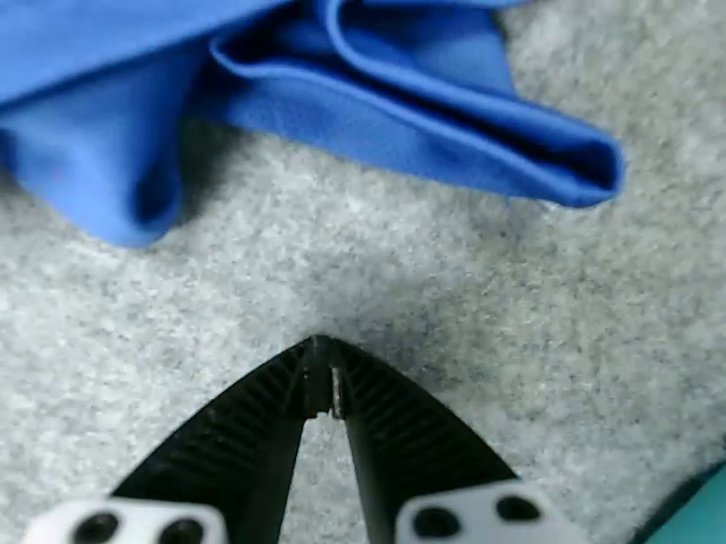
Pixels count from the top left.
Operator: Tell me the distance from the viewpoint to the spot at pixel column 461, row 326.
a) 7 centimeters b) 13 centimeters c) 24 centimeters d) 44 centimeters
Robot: b) 13 centimeters
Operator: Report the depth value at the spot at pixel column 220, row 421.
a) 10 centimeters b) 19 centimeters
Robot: a) 10 centimeters
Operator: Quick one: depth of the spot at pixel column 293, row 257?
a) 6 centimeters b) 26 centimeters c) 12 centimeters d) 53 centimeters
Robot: c) 12 centimeters
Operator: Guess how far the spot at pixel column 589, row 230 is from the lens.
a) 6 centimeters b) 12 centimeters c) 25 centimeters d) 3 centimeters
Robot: b) 12 centimeters
